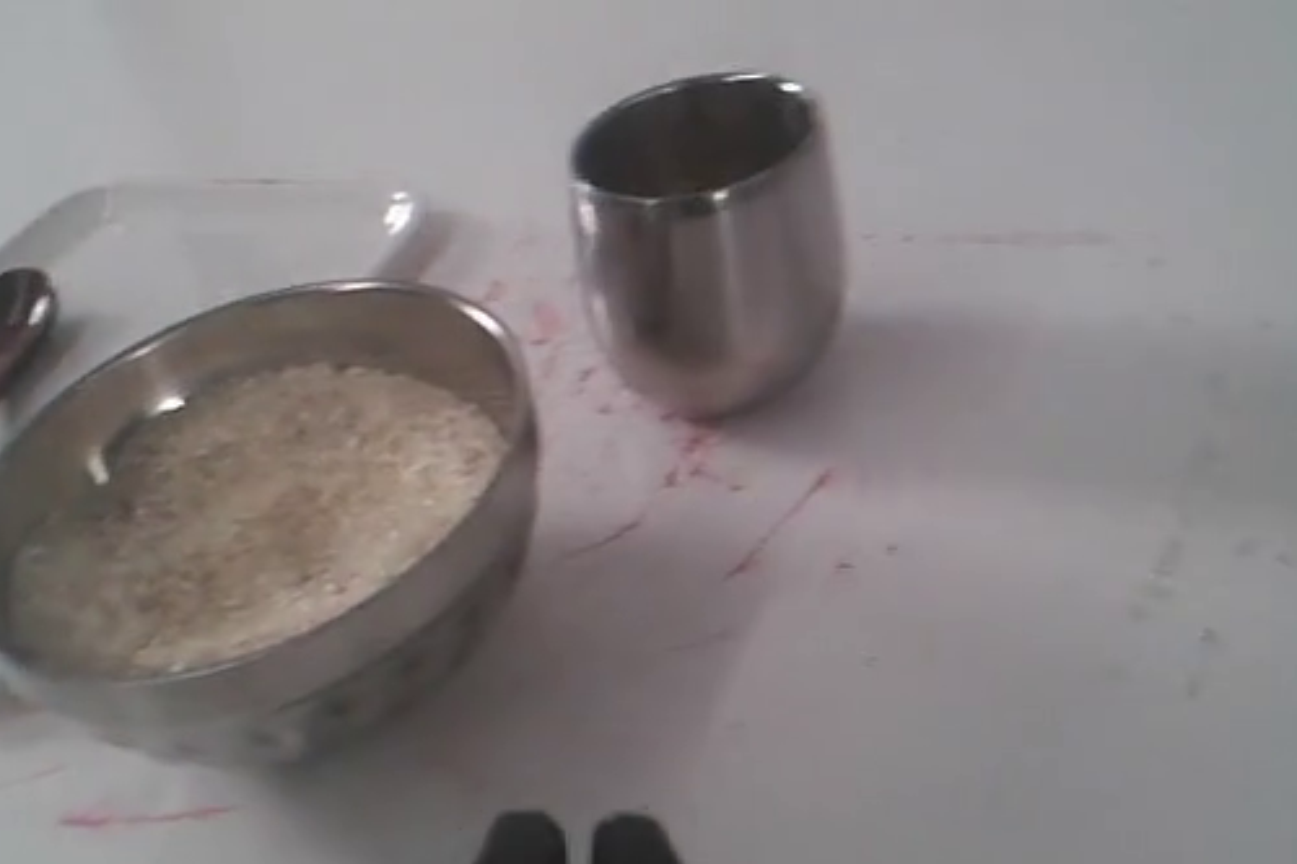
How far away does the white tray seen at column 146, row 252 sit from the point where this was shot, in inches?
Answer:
21.2 inches
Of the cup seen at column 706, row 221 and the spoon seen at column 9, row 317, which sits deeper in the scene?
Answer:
the spoon
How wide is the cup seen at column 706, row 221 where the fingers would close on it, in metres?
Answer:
0.073 metres
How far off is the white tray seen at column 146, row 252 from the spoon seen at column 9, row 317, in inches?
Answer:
2.7 inches
